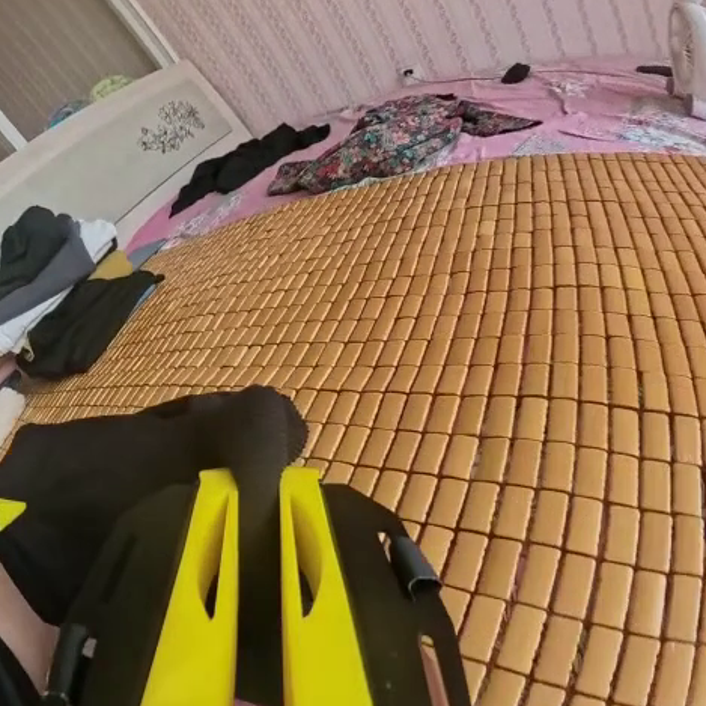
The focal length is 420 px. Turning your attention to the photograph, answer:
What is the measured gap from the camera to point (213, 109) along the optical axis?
1.767 meters

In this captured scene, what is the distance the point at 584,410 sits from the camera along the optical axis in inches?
11.77

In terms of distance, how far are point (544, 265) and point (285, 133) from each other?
1.309 m

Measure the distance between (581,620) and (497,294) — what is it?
32.3 cm

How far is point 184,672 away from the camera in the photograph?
49 millimetres

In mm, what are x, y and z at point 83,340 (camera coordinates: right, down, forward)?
(-524, -50, 731)

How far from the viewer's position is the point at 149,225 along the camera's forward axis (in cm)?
141.1

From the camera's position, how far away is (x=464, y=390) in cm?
35.8

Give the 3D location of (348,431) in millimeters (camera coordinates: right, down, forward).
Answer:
(-3, 67, 369)

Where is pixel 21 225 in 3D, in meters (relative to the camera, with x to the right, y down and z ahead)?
(-0.654, -0.316, 0.700)

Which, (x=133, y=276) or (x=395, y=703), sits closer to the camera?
(x=395, y=703)

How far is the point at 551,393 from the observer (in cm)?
32.0

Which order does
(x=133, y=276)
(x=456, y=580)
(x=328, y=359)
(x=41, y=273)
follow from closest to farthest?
1. (x=456, y=580)
2. (x=328, y=359)
3. (x=41, y=273)
4. (x=133, y=276)

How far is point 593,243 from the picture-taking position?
45.5 cm

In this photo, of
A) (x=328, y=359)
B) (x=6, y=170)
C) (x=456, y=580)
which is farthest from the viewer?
(x=6, y=170)

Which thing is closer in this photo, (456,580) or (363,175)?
(456,580)

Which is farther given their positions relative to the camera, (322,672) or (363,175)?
(363,175)

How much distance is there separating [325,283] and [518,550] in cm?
43.3

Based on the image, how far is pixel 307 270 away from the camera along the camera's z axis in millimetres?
636

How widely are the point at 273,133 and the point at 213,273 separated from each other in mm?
985

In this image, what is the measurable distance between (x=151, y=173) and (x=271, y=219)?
0.910 m

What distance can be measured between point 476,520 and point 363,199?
0.666 metres

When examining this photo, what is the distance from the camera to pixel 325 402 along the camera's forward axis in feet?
1.333
